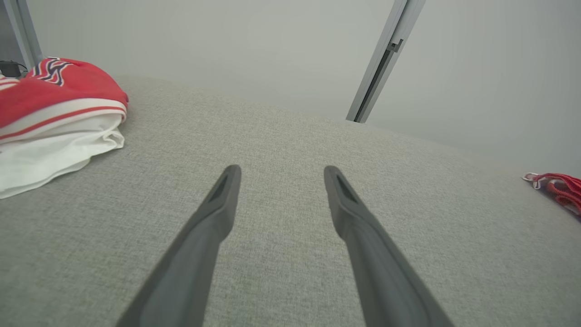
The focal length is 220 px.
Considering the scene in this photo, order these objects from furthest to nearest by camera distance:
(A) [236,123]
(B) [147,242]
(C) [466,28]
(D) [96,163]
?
(C) [466,28] > (A) [236,123] > (D) [96,163] > (B) [147,242]

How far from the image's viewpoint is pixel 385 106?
0.70 m

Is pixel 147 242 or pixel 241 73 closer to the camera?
pixel 147 242

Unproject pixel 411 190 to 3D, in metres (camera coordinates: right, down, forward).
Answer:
(0.147, 0.040, 0.263)

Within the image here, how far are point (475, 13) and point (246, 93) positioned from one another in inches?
25.81

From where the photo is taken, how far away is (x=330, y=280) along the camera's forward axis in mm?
161

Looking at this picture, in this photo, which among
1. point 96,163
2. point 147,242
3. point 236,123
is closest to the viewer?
point 147,242

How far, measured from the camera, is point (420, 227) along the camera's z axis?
0.719 feet

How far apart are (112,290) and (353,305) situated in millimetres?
156

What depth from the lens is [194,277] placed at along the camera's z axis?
2.37 inches

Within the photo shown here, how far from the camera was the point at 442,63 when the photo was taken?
2.019 feet

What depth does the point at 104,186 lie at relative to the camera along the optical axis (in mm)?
183

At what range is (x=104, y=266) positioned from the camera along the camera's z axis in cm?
13.8

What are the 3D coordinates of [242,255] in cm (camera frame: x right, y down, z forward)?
(-3.5, 7.2, 16.3)

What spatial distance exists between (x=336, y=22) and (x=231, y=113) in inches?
16.82

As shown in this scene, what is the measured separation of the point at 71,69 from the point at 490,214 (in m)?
0.52

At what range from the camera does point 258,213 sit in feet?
0.63

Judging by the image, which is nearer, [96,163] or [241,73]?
[96,163]

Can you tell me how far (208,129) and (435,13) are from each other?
64.3cm

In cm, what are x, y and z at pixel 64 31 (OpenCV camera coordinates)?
(-65.6, -37.1, 60.1)

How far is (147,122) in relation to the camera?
0.27 meters

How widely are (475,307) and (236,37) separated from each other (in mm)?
686

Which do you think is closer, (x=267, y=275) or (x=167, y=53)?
(x=267, y=275)
